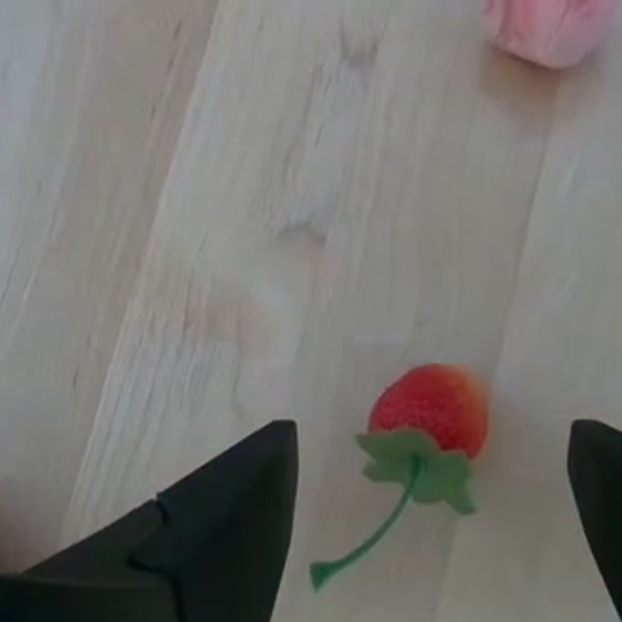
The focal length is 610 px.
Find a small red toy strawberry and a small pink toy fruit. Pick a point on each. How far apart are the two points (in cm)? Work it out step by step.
Small red toy strawberry: at (422, 441), depth: about 12.9 cm
Small pink toy fruit: at (549, 44), depth: about 13.5 cm
Difference in the image plane: about 9.2 cm
Depth difference = 13.5 - 12.9 = 0.6 cm
Total distance = sqrt(difference in the image plane^2 + depth difference^2) = sqrt(9.2^2 + 0.6^2) = 9.2 cm
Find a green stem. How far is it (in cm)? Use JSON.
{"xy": [326, 570], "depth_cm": 13.9}
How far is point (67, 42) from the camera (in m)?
0.169
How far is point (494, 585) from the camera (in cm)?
13.3
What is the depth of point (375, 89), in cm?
15.3
